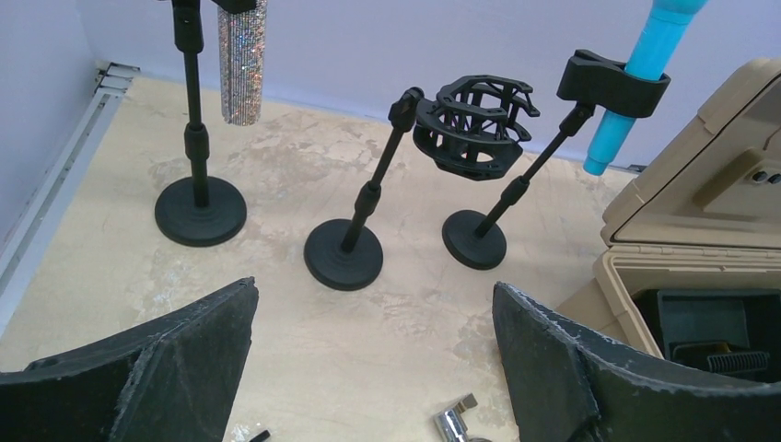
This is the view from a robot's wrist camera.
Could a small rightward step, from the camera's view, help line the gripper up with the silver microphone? no
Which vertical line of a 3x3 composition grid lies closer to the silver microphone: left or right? left
